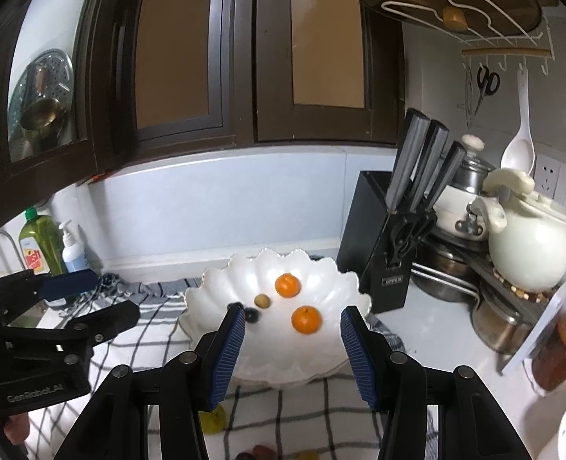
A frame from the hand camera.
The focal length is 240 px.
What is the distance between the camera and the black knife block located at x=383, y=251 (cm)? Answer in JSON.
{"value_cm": 34.8}
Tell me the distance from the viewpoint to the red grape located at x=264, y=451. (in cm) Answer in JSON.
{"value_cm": 17.9}
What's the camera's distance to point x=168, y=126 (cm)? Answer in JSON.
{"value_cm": 51.1}
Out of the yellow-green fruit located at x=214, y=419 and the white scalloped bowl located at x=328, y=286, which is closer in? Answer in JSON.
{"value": "yellow-green fruit"}
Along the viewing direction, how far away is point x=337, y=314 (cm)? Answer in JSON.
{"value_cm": 36.4}
